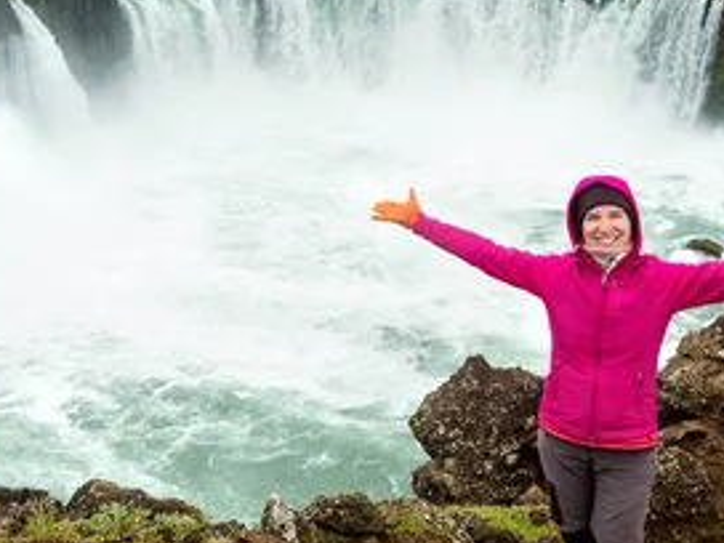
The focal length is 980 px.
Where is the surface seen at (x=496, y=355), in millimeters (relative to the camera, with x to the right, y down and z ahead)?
(2680, 1668, 19682)

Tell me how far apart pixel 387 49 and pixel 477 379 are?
35.4 metres

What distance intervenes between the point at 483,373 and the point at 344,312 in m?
10.9

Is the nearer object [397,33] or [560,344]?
[560,344]

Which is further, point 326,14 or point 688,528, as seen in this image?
point 326,14

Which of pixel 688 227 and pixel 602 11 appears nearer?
pixel 688 227

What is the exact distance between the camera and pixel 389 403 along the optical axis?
18.0 metres

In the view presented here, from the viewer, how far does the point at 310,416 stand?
17512mm

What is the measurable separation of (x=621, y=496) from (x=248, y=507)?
33.4ft

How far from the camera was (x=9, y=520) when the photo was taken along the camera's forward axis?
25.1 feet

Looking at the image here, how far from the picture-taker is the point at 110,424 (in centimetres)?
1698

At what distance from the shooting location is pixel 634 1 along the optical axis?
41191 mm

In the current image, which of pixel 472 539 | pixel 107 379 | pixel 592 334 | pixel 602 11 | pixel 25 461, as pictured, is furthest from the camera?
pixel 602 11

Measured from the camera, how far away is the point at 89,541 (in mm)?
7016

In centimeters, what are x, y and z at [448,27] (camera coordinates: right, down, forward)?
(389, -1103, 4399)

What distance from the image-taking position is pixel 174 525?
7.32 metres

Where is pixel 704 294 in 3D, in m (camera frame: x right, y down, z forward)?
(1.84, 0.12, 5.33)

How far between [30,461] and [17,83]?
24393 millimetres

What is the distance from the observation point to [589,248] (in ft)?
17.1

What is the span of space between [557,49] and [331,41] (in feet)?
33.2

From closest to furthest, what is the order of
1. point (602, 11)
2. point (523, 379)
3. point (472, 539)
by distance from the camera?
point (472, 539)
point (523, 379)
point (602, 11)

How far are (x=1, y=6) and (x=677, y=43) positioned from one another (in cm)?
2682

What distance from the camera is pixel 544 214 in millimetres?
29376
